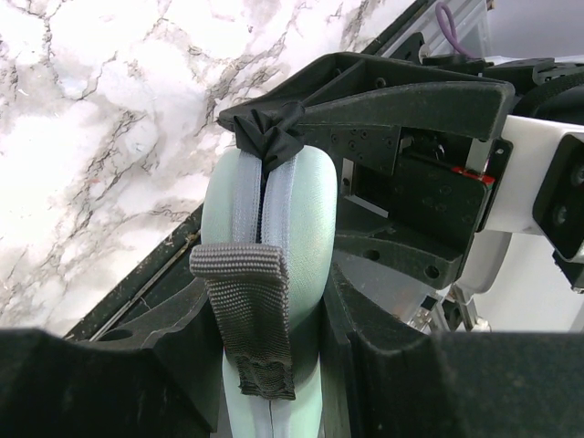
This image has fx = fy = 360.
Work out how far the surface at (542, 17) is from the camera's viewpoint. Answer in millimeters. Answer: I'd estimate 604 mm.
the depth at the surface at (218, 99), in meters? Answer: Roughly 0.373 m.
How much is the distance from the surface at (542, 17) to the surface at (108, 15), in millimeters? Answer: About 680 mm, straight-line.
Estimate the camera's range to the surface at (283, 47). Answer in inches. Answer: Estimated at 15.9 in.
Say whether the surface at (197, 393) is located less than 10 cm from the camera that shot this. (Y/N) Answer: Y
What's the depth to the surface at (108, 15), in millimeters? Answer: That's 292 mm.
